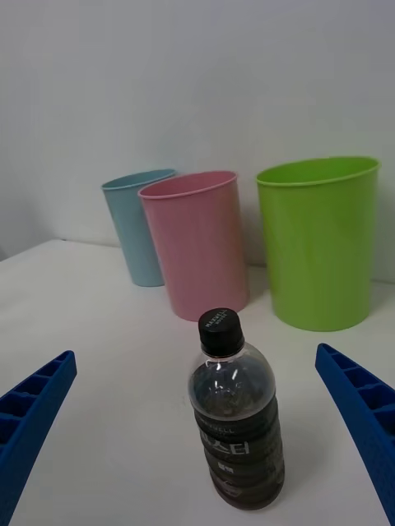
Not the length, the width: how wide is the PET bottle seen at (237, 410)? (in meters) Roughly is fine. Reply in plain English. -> To grasp the PET bottle seen at (237, 410), the gripper must open about 0.06m.
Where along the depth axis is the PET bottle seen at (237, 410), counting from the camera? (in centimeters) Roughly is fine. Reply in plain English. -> Seen from the camera, the PET bottle seen at (237, 410) lies at a depth of 23cm.
